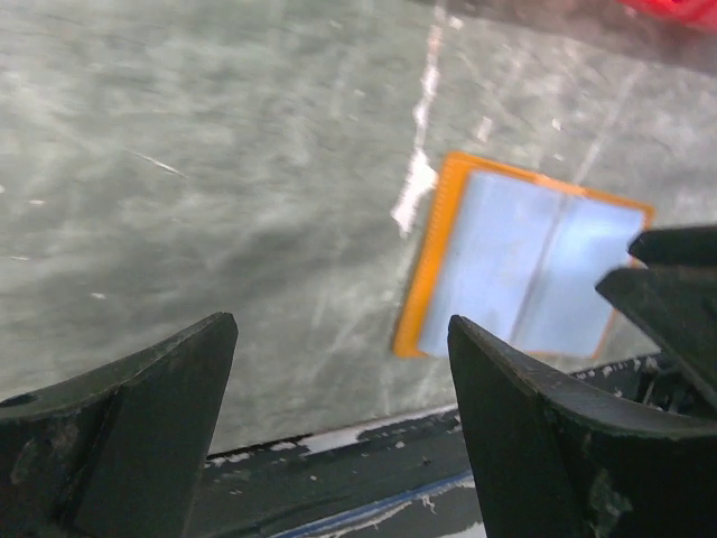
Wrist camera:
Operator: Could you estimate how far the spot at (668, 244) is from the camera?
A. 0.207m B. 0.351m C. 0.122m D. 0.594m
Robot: A
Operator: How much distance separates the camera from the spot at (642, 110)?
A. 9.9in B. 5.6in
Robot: A
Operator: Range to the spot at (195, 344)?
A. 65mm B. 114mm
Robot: B
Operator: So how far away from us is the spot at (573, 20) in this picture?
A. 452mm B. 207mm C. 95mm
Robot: B
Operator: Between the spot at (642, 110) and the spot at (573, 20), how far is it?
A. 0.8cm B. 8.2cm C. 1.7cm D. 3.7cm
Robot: B
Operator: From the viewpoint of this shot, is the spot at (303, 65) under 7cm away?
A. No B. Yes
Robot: A
